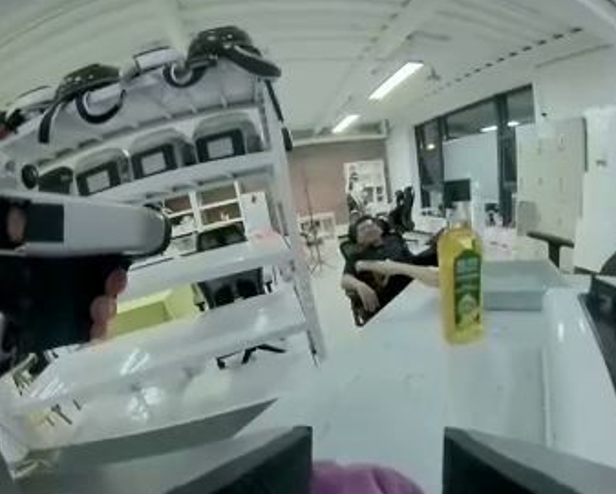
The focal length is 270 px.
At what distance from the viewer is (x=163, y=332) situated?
1.63 meters

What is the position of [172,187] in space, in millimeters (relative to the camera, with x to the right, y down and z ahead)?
(-802, -361, 1642)

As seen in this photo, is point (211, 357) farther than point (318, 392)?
Yes

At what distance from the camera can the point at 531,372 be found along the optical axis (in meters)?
0.21

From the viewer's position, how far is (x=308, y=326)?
1310mm

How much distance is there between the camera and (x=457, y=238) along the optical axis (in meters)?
0.28

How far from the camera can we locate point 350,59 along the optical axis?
10.005 ft

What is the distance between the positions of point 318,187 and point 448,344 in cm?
549.8

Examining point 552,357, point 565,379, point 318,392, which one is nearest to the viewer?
point 565,379

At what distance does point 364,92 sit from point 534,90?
2.48 m

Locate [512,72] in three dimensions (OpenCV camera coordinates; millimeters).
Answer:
(2586, -2544, 2891)

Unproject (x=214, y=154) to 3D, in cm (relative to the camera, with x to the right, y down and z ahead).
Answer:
(-44.3, -43.6, 132.0)

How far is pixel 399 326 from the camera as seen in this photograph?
38.3 centimetres

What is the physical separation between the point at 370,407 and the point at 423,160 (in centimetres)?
586.9

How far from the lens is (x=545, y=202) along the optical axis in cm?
238.5

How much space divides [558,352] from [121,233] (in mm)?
298

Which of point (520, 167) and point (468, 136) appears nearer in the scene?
point (520, 167)

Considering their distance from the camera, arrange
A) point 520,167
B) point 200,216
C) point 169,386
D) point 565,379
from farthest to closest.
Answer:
1. point 200,216
2. point 520,167
3. point 169,386
4. point 565,379

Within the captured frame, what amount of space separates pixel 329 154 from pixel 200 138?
4598 mm

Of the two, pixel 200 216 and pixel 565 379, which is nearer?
pixel 565 379

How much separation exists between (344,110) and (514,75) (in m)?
2.78

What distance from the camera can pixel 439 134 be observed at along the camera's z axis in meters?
4.83

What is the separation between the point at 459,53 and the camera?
292.0 cm
